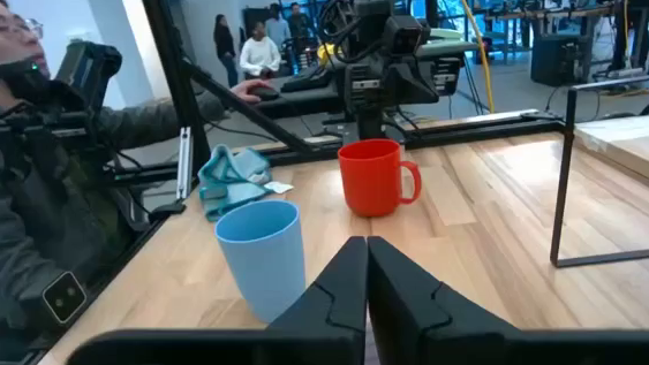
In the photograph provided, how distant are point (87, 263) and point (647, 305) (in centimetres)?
60.7

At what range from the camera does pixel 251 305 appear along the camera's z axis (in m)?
0.352

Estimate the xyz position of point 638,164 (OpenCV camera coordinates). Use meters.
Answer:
(0.457, -0.027, 0.525)

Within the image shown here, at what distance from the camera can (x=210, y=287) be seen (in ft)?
1.403

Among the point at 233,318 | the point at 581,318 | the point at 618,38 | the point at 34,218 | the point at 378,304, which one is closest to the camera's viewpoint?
the point at 378,304

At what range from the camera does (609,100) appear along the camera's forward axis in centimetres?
349.7

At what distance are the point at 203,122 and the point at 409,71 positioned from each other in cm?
44.6

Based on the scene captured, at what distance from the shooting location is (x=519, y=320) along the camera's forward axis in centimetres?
31.5

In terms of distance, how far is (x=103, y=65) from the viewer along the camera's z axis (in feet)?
2.844

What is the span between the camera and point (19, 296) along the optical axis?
407mm

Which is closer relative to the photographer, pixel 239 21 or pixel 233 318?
pixel 233 318

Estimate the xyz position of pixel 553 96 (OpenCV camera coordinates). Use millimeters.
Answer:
(2416, -910, 3844)

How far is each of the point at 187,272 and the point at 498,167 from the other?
50.2 centimetres

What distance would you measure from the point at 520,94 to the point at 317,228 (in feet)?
13.755

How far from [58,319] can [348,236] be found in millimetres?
328

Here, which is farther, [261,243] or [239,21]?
[239,21]

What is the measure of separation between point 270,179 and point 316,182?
100 millimetres

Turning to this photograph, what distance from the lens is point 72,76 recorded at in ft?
2.448

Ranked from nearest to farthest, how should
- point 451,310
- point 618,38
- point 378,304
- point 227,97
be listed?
1. point 451,310
2. point 378,304
3. point 227,97
4. point 618,38

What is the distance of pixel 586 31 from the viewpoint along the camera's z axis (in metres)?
4.197

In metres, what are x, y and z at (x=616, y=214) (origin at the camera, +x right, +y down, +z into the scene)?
(0.353, 0.039, 0.436)

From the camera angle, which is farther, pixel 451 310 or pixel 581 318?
pixel 581 318

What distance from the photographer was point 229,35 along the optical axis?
4.757m
